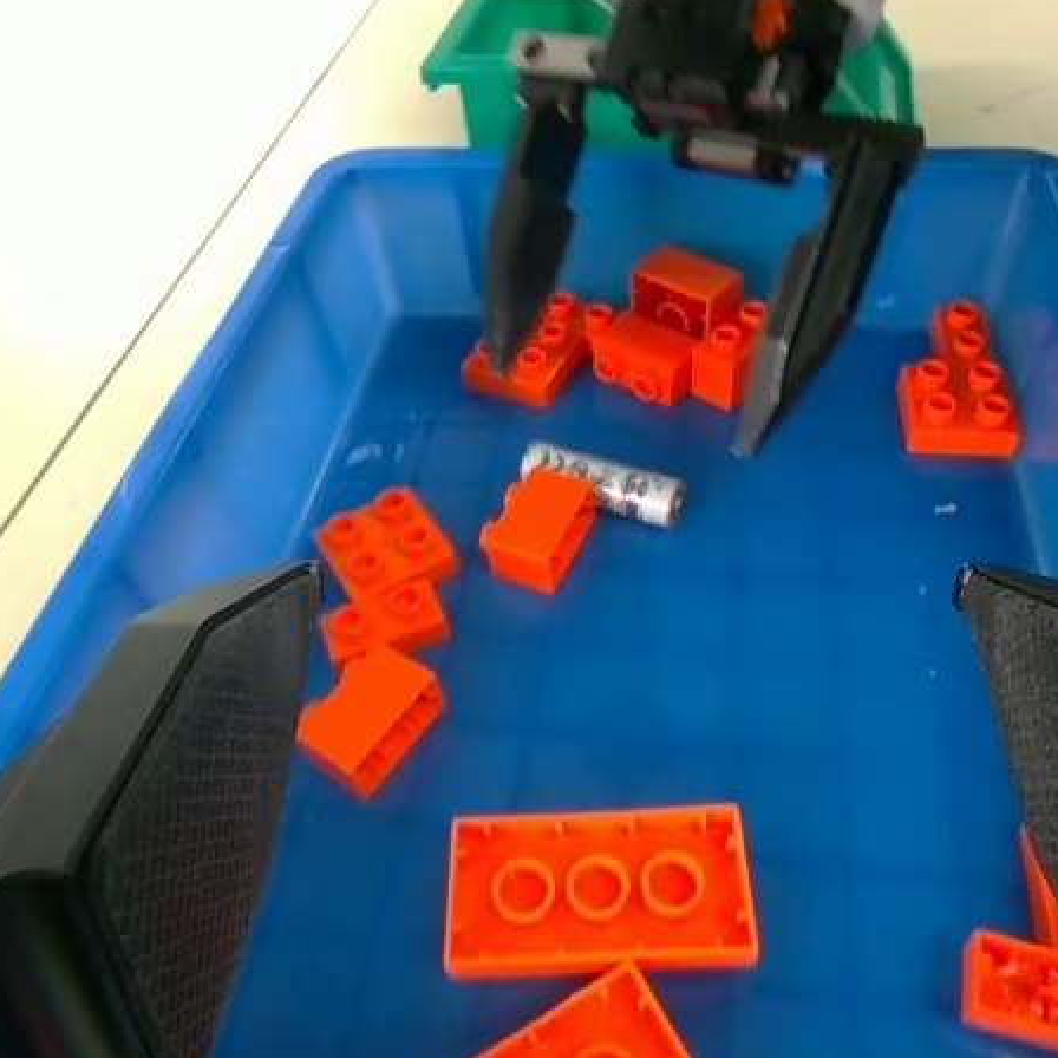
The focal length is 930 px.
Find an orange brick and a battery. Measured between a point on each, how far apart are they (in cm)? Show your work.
Orange brick: pixel (357, 733), depth: about 21.2 cm
Battery: pixel (627, 490), depth: about 25.5 cm
Difference across the image: about 8.7 cm
Depth difference = 25.5 - 21.2 = 4.3 cm
Straight-line distance = sqrt(difference across the image^2 + depth difference^2) = sqrt(8.7^2 + 4.3^2) = 9.7 cm
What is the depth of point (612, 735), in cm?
22.2
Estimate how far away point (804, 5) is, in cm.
20.4
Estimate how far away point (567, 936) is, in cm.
18.4
